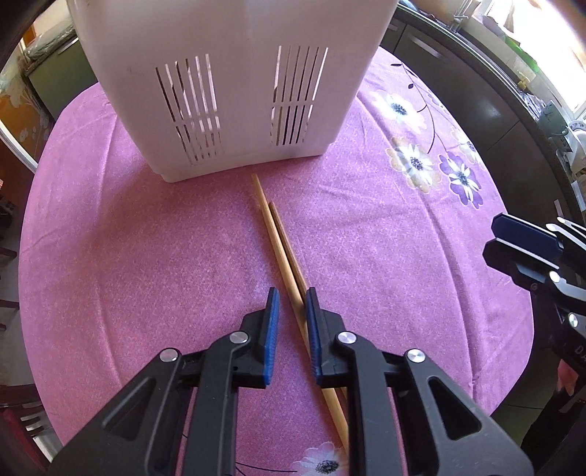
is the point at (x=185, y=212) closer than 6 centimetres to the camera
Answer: No
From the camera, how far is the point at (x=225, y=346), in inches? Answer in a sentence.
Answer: In camera coordinates, the point at (x=225, y=346) has a depth of 2.9 inches.
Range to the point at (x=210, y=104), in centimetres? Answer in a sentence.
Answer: In this image, the depth of the point at (x=210, y=104) is roughly 9.1 centimetres.
